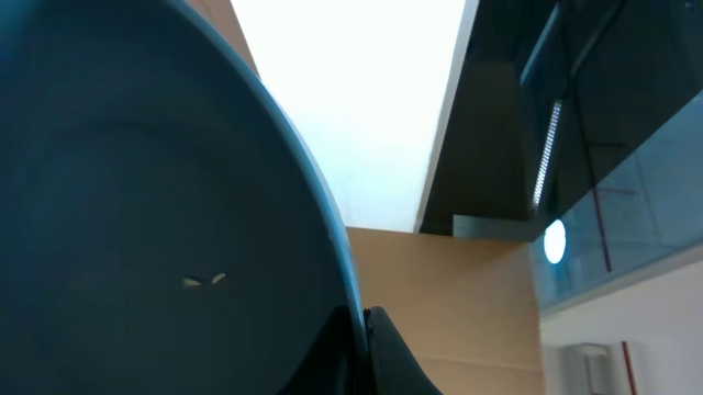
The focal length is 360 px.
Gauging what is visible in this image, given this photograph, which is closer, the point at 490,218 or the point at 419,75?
the point at 419,75

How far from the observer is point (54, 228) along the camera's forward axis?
0.147 m

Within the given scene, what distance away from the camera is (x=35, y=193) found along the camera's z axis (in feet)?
0.467

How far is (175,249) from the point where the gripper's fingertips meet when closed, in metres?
0.085

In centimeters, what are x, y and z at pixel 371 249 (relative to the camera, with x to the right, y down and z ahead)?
(6.3, 18.4, 128.5)

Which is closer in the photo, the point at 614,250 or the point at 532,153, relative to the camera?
the point at 532,153

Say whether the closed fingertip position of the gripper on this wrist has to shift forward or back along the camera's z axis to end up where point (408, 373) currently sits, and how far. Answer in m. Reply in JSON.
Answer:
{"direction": "back", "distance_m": 0.034}

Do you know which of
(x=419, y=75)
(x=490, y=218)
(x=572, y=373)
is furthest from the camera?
(x=572, y=373)

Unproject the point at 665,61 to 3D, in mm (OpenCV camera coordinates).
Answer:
(613, -269, 696)

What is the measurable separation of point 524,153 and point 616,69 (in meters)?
0.296

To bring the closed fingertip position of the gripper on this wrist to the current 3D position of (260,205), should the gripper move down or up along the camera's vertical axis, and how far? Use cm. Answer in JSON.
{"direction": "up", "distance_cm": 3.1}

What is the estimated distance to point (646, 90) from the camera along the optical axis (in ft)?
2.492

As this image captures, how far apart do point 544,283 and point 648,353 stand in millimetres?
684

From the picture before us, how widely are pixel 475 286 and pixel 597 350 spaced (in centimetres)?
206.5

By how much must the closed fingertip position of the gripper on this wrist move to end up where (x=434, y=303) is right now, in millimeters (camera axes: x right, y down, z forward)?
(268, 317, 1093)

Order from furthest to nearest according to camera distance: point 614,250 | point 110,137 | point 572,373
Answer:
point 572,373
point 614,250
point 110,137

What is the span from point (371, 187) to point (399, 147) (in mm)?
221

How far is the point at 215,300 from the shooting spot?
0.468 feet

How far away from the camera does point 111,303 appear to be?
152mm

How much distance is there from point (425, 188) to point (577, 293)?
176.6 cm

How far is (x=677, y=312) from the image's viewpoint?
6.173 feet

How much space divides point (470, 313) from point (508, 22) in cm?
87.3

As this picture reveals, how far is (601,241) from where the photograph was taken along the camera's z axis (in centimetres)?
197.1

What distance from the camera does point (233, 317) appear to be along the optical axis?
0.142 metres

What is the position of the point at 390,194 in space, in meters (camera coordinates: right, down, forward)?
(0.108, -0.011, 1.073)

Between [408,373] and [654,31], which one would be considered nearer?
[408,373]

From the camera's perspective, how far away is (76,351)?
158 millimetres
